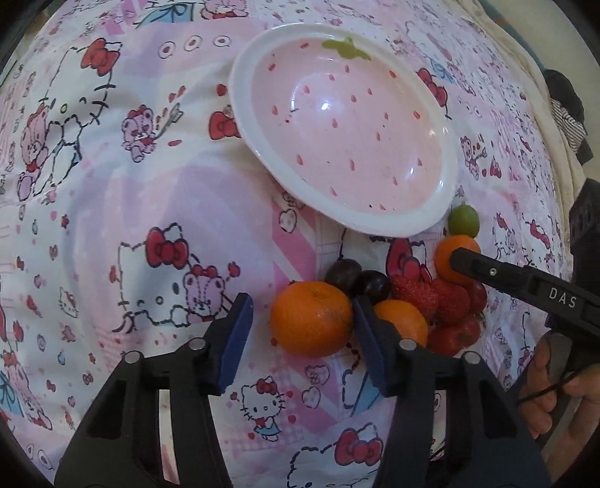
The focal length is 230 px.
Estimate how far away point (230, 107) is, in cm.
12.6
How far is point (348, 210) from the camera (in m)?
0.130
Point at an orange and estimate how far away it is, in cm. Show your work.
Pixel: (311, 314)
Endpoints: (270, 319), (352, 319)
Size in the image = 352 - 270 = 82 px
True size ~ 3.8 cm
Depth = focal length * true size / size in the image = 230 * 3.8 / 82 = 10.7 cm
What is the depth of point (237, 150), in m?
0.121
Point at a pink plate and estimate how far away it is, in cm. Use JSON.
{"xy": [344, 124], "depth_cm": 16.2}
